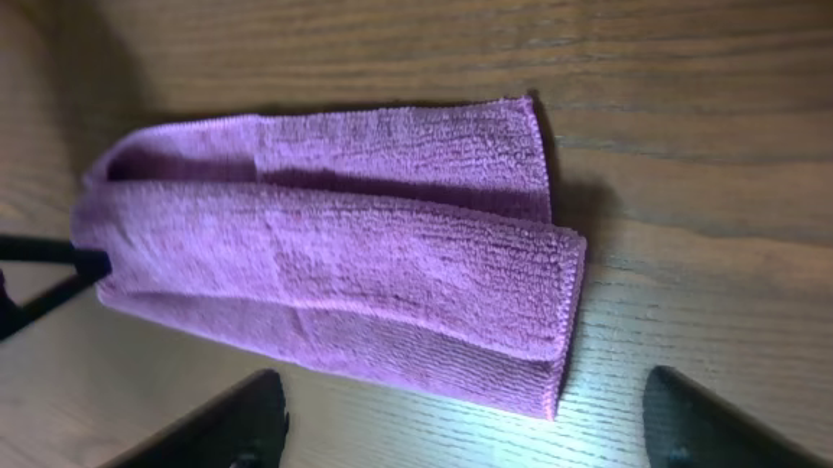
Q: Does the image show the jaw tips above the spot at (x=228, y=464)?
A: yes
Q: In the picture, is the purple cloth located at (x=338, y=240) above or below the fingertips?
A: above
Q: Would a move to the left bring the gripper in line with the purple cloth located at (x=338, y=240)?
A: yes
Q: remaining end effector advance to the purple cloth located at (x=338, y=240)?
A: 11.6 cm
